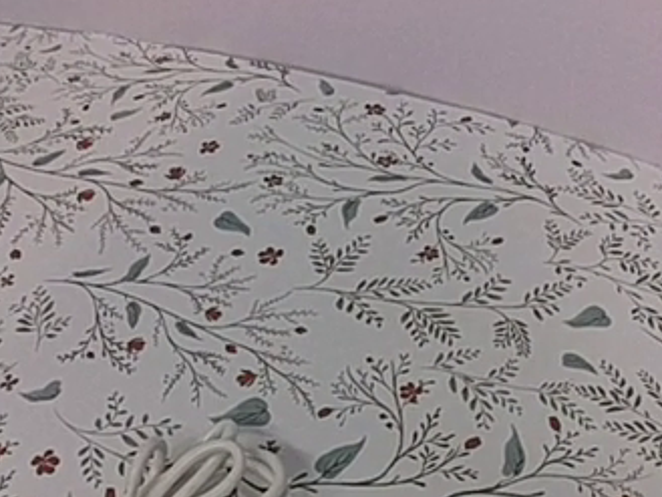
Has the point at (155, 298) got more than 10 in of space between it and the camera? yes
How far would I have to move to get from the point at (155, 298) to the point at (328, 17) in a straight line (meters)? They're about 0.305 m apart.
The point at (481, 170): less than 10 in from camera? no
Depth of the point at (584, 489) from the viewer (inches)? It's roughly 13.1 in from the lens.
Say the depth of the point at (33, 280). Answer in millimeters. About 462 mm from the camera.
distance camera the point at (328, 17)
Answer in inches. I'd estimate 23.5 in.
